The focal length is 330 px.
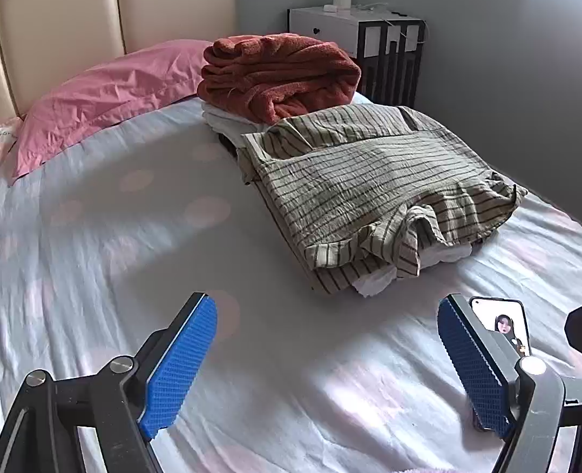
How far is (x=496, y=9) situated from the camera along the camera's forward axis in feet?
2.872

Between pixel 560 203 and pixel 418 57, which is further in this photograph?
pixel 418 57

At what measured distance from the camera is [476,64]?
3.510ft

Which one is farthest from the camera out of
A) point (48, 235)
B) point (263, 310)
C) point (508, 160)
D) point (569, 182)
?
point (508, 160)

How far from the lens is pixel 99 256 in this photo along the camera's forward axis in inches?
18.15

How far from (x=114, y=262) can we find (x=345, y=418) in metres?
0.378

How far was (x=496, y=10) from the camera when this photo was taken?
34.52 inches

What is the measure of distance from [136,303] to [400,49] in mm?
1367

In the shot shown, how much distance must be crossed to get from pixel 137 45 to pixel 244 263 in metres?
1.031

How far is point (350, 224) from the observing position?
1.119 feet

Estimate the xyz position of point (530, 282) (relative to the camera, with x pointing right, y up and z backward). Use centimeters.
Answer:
(32.9, -7.2, -37.6)

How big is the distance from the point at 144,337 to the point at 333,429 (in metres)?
0.242

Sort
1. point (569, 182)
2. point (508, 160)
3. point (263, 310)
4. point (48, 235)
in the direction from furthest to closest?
point (508, 160) > point (569, 182) > point (48, 235) > point (263, 310)

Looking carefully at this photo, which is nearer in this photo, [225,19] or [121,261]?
[121,261]

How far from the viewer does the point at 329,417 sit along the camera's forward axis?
0.300 metres

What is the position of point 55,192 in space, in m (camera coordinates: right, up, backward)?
(-0.507, 0.080, -0.580)

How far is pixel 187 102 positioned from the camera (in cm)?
82.6

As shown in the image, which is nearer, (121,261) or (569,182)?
(121,261)

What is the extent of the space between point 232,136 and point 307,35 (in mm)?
968

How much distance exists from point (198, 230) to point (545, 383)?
0.478 m

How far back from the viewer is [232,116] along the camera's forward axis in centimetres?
57.7

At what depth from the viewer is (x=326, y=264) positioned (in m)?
0.324

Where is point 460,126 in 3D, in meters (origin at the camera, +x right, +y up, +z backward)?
(0.745, 0.481, -1.286)
